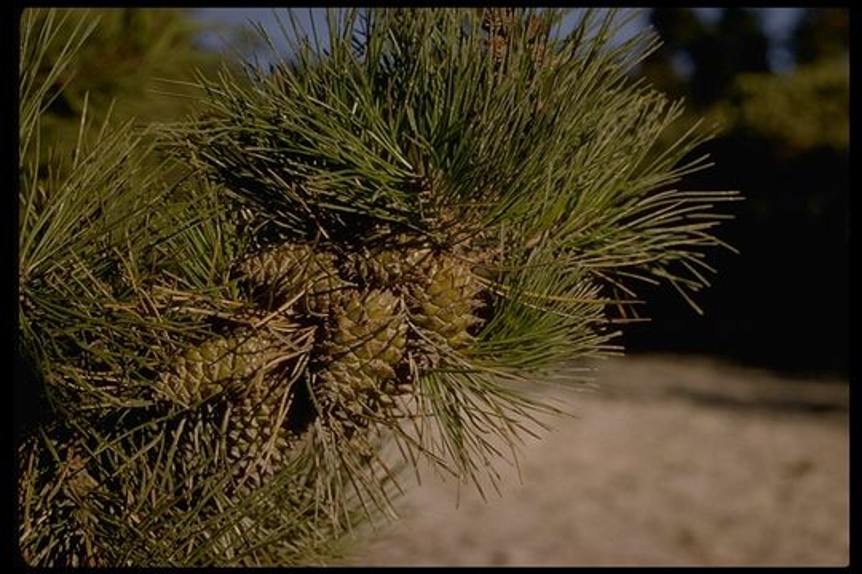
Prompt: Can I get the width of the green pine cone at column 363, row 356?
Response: 1.9 in

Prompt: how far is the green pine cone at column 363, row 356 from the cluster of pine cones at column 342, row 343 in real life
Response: 0.6 in

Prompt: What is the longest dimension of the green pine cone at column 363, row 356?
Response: 3.3 in

